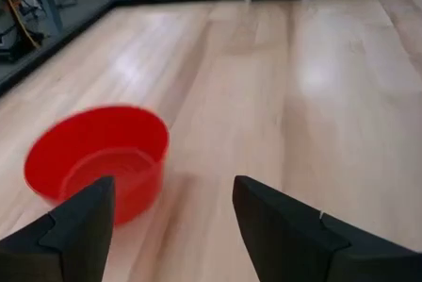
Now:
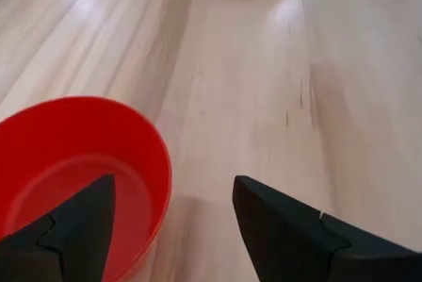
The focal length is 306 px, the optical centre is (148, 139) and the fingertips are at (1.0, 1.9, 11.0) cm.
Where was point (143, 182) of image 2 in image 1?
[155, 162]
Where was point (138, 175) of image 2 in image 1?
[152, 159]
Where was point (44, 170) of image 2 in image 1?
[88, 155]
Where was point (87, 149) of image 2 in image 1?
[118, 142]
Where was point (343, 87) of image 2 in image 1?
[307, 112]
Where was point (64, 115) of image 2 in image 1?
[106, 117]
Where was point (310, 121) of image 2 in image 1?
[279, 133]
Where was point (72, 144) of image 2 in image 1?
[108, 139]
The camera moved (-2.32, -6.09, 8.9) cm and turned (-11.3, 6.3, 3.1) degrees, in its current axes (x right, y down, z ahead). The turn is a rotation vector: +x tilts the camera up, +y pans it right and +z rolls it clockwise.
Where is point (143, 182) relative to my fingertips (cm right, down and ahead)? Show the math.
In image 1: (155, 162)
Lens distortion: small
Corrected for the turn = (155, 162) rotated by (11.3, -6.3, -3.1) degrees = (121, 102)
Disparity in y = 102 − 182 = -80 px
Pixels from centre = 102 − 139 = -37 px
Depth = (focal length × move down − pixels from centre × move ahead) ÷ disparity = (306 × (-6.09) − (-37) × 8.9) ÷ (-80) = (-1863.54 − (-329.3)) ÷ (-80) = -1534.24 ÷ (-80) = 19.2 cm
Right of the camera = (x − centre x) × depth ÷ focal length = (143 − 148) × 19.2 ÷ 306 = -0.3 cm
Down from the camera = (y − centre y) × depth ÷ focal length = (182 − 139) × 19.2 ÷ 306 = 2.7 cm
Offset = (right, down, depth) − fingertips = (-0.3, 2.7, 19.2) − (1.0, 1.9, 11.0) = (-1.3, 0.8, 8.2) cm
Between the fingers? no
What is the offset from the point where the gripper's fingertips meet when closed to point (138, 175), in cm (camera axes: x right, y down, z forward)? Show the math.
In image 1: (152, 159)
Lens distortion: small
Corrected for the turn = (152, 159) rotated by (11.3, -6.3, -3.1) degrees = (118, 99)
Disparity in y = 99 − 175 = -76 px
Pixels from centre = 99 − 139 = -40 px
Depth = (focal length × move down − pixels from centre × move ahead) ÷ disparity = (306 × (-6.09) − (-40) × 8.9) ÷ (-76) = (-1863.54 − (-356)) ÷ (-76) = -1507.54 ÷ (-76) = 19.8 cm
Right of the camera = (x − centre x) × depth ÷ focal length = (138 − 148) × 19.8 ÷ 306 = -0.6 cm
Down from the camera = (y − centre y) × depth ÷ focal length = (175 − 139) × 19.8 ÷ 306 = 2.3 cm
Offset = (right, down, depth) − fingertips = (-0.6, 2.3, 19.8) − (1.0, 1.9, 11.0) = (-1.6, 0.4, 8.8) cm
Between the fingers? no
